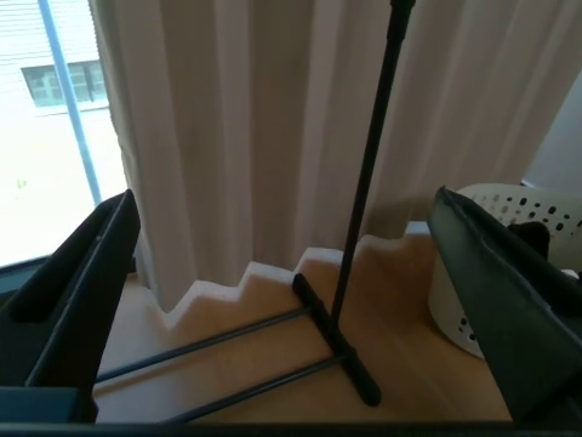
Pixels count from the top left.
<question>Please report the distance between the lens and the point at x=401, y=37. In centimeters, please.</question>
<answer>Roughly 61.3 cm.</answer>
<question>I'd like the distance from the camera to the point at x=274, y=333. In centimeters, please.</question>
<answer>Roughly 107.0 cm.</answer>
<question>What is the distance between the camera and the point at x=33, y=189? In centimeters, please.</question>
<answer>Roughly 99.8 cm.</answer>
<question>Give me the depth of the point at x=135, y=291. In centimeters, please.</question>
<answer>Roughly 113.2 cm.</answer>
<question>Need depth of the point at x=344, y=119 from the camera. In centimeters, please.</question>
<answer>Roughly 103.2 cm.</answer>
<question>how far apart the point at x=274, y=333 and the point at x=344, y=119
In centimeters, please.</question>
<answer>Roughly 59.1 cm.</answer>
